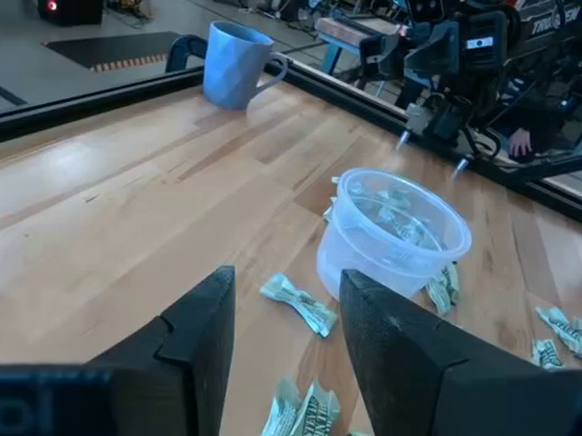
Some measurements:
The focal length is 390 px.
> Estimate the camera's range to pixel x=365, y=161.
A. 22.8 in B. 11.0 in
A
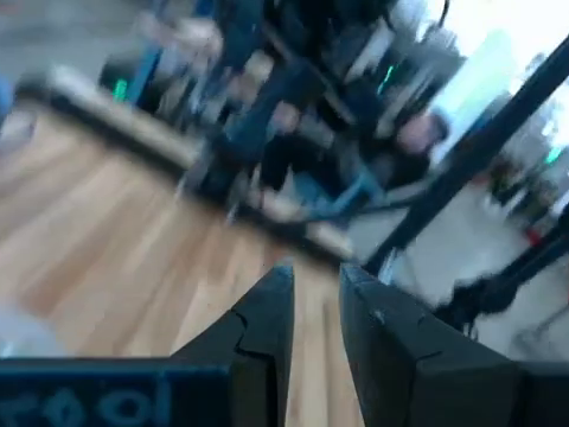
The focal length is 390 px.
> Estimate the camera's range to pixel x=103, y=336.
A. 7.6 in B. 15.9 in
B
